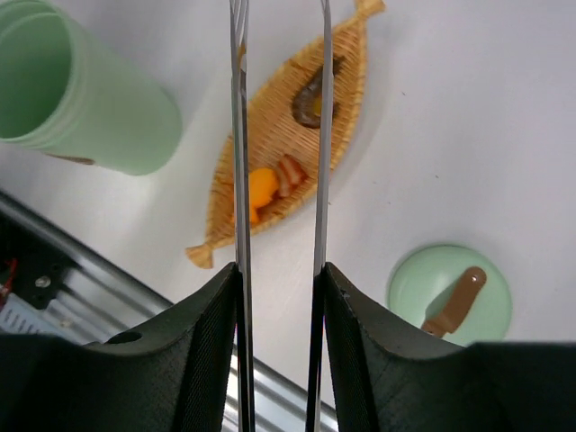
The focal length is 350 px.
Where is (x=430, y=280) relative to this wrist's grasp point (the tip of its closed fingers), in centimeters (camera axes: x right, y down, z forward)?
(13.4, 3.6, 17.1)

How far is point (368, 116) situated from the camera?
357mm

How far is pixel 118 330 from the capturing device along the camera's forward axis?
39.6 cm

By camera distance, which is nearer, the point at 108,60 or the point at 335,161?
the point at 108,60

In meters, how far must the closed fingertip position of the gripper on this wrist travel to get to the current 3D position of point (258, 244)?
0.23

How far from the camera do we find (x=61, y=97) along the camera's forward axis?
0.34 metres

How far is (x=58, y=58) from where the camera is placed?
12.46 inches

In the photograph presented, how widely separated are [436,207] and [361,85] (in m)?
0.14

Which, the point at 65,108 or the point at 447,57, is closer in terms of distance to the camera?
the point at 65,108

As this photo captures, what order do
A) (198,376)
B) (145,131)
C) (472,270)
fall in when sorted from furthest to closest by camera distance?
1. (145,131)
2. (472,270)
3. (198,376)

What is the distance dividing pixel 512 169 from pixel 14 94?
0.45 metres

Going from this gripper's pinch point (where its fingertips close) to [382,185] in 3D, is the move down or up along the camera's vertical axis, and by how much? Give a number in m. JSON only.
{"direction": "up", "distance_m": 0.053}

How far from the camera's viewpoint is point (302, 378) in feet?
1.18

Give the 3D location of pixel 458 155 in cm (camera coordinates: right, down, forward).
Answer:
(16.6, -6.2, 34.1)

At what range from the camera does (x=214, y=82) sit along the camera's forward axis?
386 millimetres

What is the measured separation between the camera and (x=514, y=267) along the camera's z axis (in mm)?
329

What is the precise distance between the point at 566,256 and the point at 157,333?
1.236ft

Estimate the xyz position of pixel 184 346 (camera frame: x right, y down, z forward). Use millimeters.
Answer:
(-20, 25, 68)

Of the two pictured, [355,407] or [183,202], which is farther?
[183,202]

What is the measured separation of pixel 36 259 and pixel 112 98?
0.802 feet

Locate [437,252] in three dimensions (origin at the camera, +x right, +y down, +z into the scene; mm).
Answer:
(140, 31, 327)

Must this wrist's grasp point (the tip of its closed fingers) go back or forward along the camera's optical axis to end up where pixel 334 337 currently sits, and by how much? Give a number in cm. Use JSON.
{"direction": "back", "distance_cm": 4.1}

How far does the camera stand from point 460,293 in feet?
1.00

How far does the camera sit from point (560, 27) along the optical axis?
328mm

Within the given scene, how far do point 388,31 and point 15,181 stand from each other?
1.531ft

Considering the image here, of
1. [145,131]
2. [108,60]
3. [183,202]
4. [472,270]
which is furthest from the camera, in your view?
[183,202]

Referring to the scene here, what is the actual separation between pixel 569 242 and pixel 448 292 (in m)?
0.12
